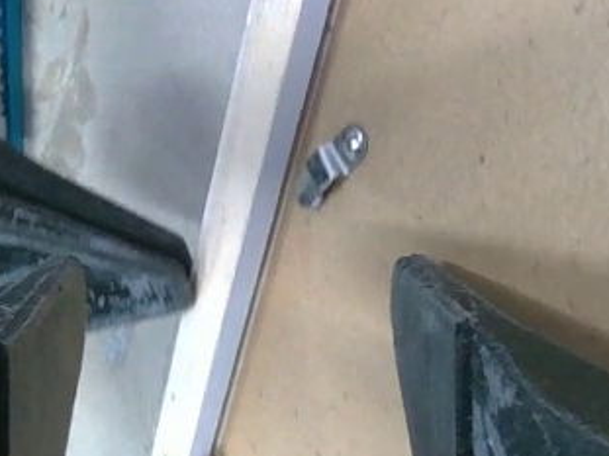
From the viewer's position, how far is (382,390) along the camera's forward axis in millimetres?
167

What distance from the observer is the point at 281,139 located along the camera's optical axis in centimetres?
17.2

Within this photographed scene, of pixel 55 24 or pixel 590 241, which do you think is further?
pixel 55 24

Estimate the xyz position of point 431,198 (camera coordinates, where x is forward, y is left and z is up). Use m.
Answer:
(0.150, -0.022, 0.005)

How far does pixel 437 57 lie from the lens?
145 mm

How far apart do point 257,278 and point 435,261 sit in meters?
0.05

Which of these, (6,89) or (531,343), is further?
(6,89)

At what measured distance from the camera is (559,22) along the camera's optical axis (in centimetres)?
12.6

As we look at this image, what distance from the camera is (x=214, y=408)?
207mm

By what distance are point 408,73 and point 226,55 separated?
0.07m

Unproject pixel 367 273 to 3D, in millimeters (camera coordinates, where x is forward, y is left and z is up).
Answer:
(166, -12, -8)

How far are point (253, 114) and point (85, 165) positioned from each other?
12.6cm

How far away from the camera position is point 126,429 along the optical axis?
11.07 inches

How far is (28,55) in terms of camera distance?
30.8 cm

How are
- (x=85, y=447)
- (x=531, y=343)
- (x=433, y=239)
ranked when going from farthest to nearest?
(x=85, y=447) → (x=433, y=239) → (x=531, y=343)

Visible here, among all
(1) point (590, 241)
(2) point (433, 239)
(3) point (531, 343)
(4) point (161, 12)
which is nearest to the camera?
(3) point (531, 343)

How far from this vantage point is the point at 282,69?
0.535ft

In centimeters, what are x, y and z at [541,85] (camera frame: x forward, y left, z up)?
(13.0, -3.5, 2.2)

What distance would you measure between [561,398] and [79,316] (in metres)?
0.08

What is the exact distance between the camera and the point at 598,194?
125 mm

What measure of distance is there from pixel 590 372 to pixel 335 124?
84 millimetres

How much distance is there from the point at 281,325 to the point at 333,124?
0.05 metres

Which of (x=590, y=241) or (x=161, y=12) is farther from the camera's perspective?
(x=161, y=12)
